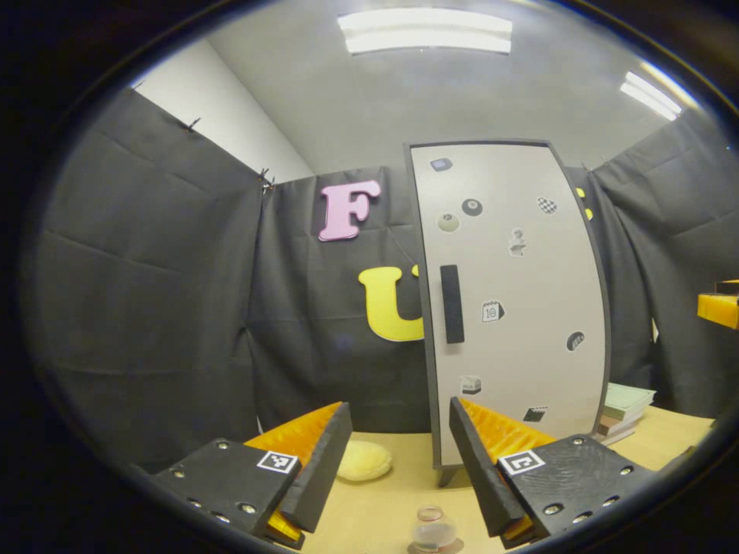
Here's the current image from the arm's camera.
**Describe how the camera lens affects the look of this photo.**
The wide fisheye-style lens bends straight lines and leaves the corners dark.

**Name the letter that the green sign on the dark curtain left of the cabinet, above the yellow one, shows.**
That sign is pink, not green; it shows an F.

**So how far away from us is the spot @ [363, 459] in this picture? Report lengths in meters. Format: JSON**
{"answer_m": 0.454}

**Tell me how far into the scene the dark handle @ [452, 304] sits, measured from the camera. Report lengths in meters. Format: JSON**
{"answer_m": 0.401}

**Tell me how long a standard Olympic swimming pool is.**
A standard Olympic swimming pool is 50 metres long.

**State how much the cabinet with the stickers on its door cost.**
Can't tell the price from a photo.

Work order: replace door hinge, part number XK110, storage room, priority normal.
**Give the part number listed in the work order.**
XK110

**distance camera the tall grey cabinet @ [516, 300]
Report lengths in meters. Format: JSON**
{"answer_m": 0.379}

**Point [234, 312] or point [569, 221]: which one is farther away from the camera? Format: JSON**
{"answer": "point [234, 312]"}

